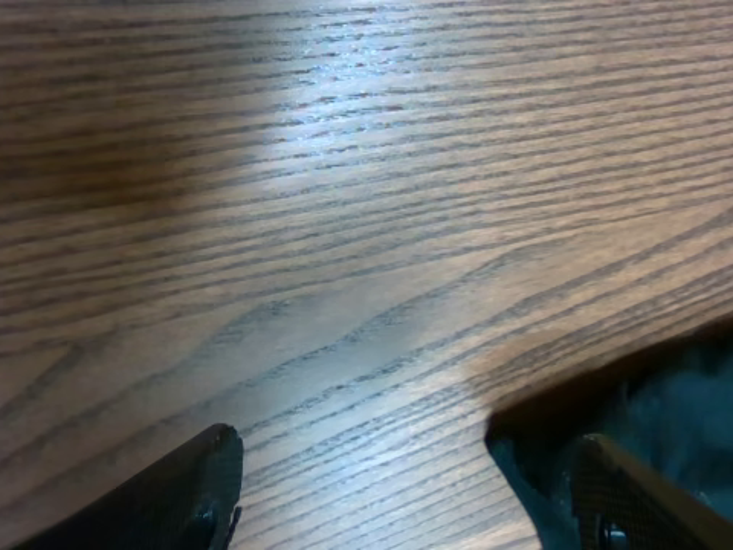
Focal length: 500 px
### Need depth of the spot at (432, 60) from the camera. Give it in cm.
13.5 cm

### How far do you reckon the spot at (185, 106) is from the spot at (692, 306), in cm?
19.3 cm

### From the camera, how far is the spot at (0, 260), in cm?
12.9 cm

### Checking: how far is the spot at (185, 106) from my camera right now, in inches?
5.0 in

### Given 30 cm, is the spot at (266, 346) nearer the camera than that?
Yes

